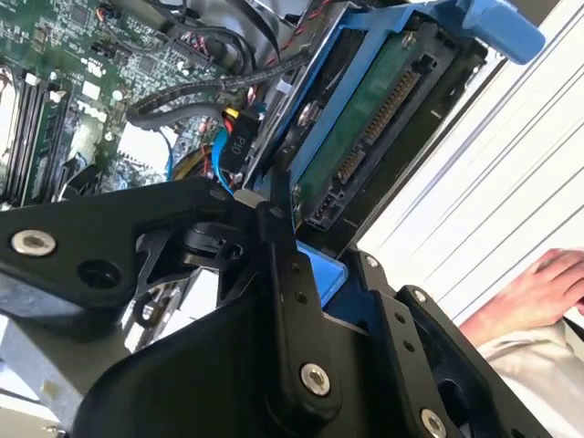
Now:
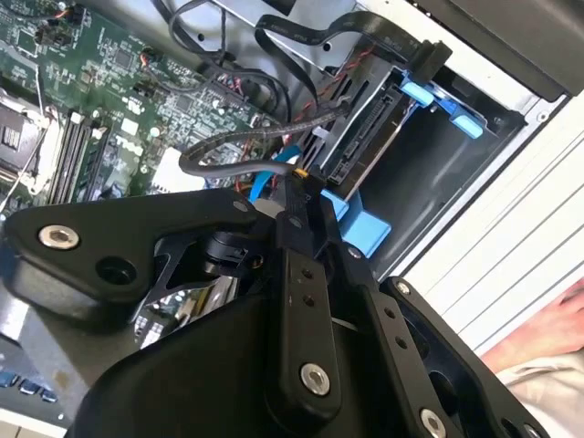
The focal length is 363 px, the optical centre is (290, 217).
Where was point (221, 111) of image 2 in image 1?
[186, 73]
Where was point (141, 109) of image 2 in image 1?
[102, 72]
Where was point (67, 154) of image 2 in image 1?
[26, 120]
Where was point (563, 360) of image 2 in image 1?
[539, 333]
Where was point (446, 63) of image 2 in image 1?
out of view
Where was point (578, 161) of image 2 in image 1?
[550, 125]
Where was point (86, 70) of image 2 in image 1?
[40, 28]
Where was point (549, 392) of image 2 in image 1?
[527, 365]
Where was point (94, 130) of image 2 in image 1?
[51, 93]
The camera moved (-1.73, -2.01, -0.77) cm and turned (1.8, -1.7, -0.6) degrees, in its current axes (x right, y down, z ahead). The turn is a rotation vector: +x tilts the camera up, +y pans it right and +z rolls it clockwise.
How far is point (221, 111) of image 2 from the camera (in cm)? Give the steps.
Match in image 1: (186, 73)
Lens distortion: small
Without the rotation = (186, 73) rotated by (-1.8, 1.7, 0.6) degrees = (200, 86)
Shift in y = 86 - 111 = -25 px
Pixels from centre = 86 - 217 = -131 px
Depth = (focal length * move down - pixels from centre * move ahead) / shift = (363 * (-2.01) - (-131) * (-0.77)) / (-25) = (-729.63 - 100.87) / (-25) = -830.5 / (-25) = 33.2 cm
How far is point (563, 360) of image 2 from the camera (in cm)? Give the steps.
Match in image 1: (539, 333)
Lens distortion: small
Without the rotation = (539, 333) rotated by (-1.8, 1.7, 0.6) degrees = (557, 351)
Shift in y = 351 - 360 = -9 px, too small to triangulate
Depth ~ 77.3 cm
